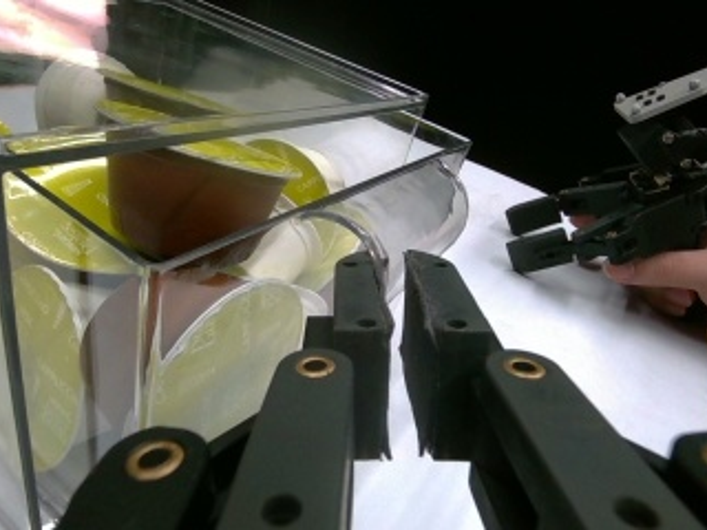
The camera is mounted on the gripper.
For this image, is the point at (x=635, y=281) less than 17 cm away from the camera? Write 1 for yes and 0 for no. 0
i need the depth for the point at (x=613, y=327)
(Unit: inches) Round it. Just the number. 13
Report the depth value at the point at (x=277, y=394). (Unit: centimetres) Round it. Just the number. 6
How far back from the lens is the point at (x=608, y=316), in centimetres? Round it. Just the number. 33
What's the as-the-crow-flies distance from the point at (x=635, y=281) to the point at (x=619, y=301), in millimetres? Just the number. 46
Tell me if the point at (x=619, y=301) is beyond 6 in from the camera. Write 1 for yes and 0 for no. 1
